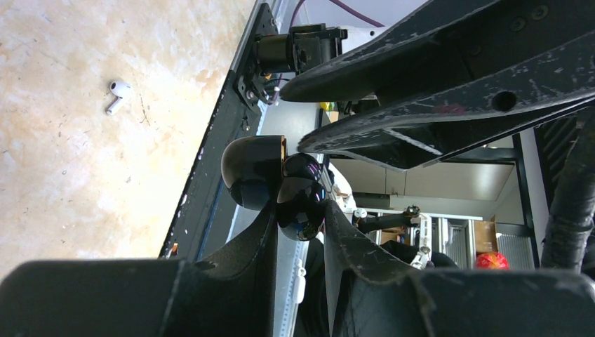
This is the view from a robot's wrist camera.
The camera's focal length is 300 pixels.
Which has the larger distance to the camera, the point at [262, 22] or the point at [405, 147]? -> the point at [262, 22]
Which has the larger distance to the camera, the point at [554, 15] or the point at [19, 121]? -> the point at [19, 121]
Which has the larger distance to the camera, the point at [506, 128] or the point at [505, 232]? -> the point at [505, 232]
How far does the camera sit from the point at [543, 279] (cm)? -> 3.3 cm
